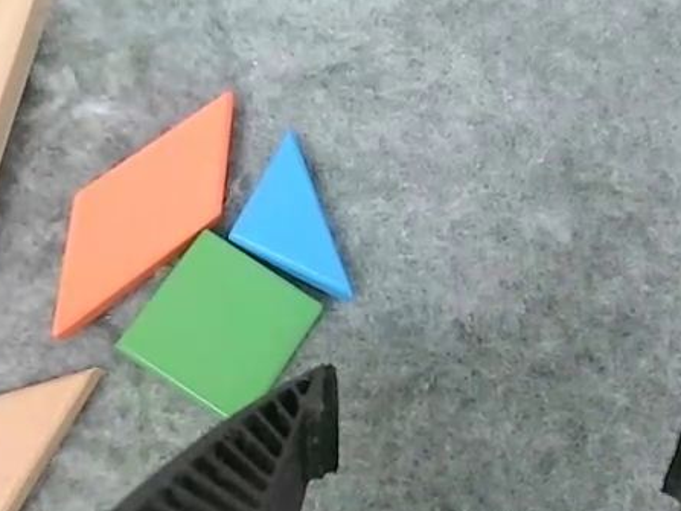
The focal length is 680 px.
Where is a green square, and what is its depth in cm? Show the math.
Position in the image: (223, 324)
Opposite edges: (160, 288), (284, 369)
Span in pixels = sqrt((284 - 160)^2 + (369 - 288)^2) = 148 px
Real span: about 3.6 cm
Depth = focal length * real span / span in pixels = 680 * 3.6 / 148 = 16.5 cm
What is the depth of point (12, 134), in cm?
17.7
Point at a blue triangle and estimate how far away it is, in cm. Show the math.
Position in the image: (281, 224)
Opposite edges: (239, 245), (323, 214)
Span in pixels = sqrt((323 - 239)^2 + (245 - 214)^2) = 90 px
Real span: about 2.3 cm
Depth = focal length * real span / span in pixels = 680 * 2.3 / 90 = 17.4 cm
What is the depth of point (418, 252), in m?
0.186
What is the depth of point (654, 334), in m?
0.190
